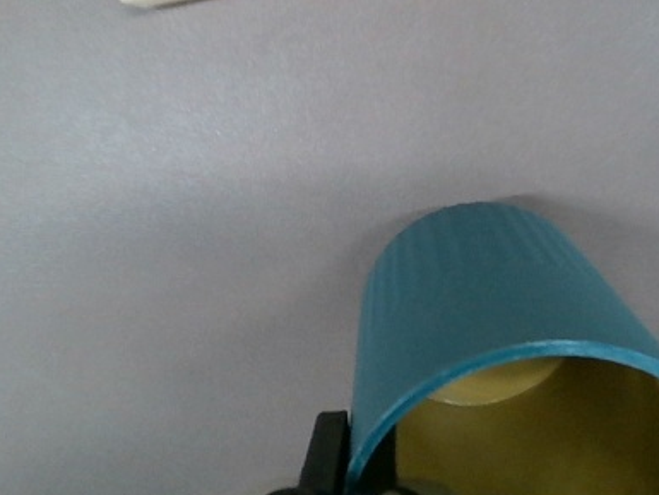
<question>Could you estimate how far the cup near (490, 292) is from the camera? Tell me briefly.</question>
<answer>It's about 0.149 m away.</answer>
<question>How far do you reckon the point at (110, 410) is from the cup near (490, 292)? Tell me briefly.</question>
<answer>That's roughly 0.189 m.</answer>
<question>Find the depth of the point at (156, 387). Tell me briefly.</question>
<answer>0.271 m.</answer>
